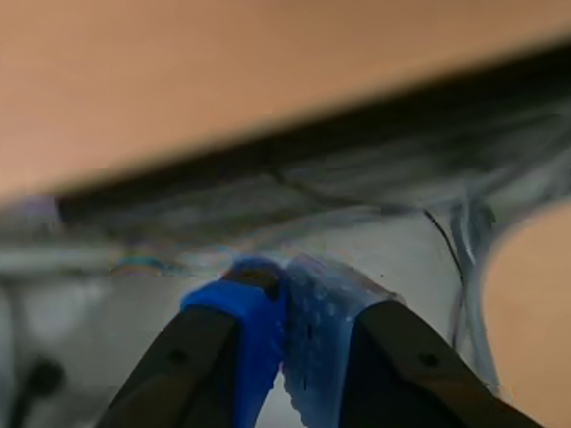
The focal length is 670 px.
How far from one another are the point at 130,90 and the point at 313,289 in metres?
0.330

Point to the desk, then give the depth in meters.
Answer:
[99,29], 0.423 meters

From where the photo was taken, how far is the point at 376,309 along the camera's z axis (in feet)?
0.350

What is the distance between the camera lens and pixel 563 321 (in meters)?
0.358

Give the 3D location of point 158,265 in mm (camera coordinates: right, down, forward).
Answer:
(-234, 96, 1213)

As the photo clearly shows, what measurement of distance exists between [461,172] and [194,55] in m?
0.707

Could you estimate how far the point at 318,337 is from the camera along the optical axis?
0.117m

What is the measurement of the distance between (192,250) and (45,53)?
796 millimetres

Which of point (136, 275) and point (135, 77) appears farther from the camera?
point (136, 275)

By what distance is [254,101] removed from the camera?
0.408m

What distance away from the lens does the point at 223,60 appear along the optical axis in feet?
1.349

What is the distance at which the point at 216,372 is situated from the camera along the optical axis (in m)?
0.092

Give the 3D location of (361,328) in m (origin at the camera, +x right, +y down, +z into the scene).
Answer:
(0.011, 0.018, 0.102)

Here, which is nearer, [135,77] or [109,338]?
[135,77]

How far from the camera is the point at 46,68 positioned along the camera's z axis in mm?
429

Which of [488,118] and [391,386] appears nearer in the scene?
[391,386]

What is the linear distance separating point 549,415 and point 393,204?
2.485ft

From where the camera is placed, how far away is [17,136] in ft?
1.417
